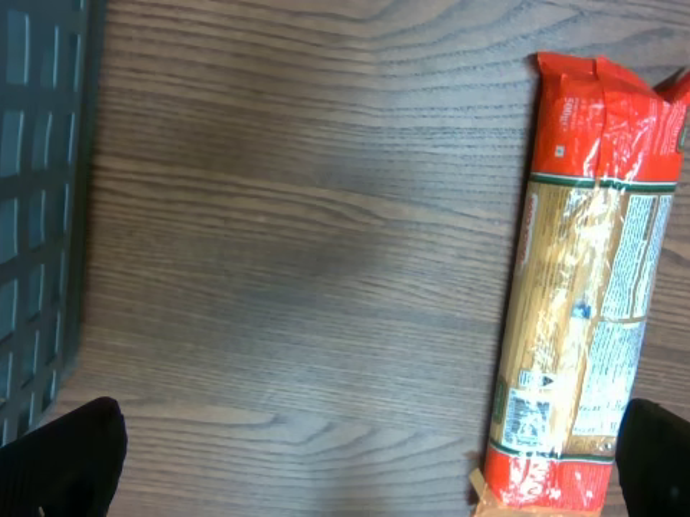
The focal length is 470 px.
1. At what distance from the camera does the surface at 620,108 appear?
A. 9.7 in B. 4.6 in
A
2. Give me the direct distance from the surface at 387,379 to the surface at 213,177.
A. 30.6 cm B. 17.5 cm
B
